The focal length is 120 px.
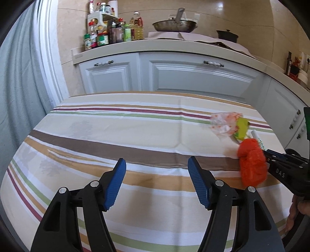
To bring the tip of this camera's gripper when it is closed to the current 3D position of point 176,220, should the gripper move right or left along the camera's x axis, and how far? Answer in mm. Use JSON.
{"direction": "right", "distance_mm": 24}

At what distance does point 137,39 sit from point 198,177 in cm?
94.6

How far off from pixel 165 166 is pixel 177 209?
0.07 m

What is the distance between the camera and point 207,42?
46.3 cm

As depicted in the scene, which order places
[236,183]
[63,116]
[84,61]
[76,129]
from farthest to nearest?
1. [84,61]
2. [63,116]
3. [76,129]
4. [236,183]

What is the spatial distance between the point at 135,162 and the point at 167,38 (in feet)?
2.01

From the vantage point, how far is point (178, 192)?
0.459 feet

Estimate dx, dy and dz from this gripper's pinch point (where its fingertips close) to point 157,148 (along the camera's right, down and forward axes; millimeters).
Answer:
(2, -5, 69)

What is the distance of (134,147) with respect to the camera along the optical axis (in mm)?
201

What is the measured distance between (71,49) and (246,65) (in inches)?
41.19

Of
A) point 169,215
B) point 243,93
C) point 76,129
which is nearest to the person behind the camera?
point 169,215

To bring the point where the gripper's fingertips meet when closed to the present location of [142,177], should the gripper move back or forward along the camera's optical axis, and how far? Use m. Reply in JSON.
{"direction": "forward", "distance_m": 0.027}

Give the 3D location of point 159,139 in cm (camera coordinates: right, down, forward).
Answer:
(0.5, 1.7, 21.4)

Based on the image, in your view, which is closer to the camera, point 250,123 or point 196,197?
point 196,197

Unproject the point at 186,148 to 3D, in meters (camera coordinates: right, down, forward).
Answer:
(0.050, 0.032, 0.197)

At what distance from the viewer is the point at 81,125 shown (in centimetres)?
24.8

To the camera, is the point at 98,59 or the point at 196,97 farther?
the point at 98,59

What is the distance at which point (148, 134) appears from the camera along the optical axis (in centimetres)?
22.4

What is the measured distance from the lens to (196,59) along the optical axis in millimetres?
509

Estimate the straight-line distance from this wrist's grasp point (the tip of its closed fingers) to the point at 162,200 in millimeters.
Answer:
55

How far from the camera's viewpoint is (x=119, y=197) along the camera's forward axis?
0.13 m

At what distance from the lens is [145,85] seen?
64.7cm

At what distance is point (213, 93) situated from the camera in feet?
2.10

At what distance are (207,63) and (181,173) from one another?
573 mm

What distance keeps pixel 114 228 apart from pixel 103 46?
718 mm

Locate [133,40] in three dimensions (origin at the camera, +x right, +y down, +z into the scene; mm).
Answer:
(-171, -662, 677)
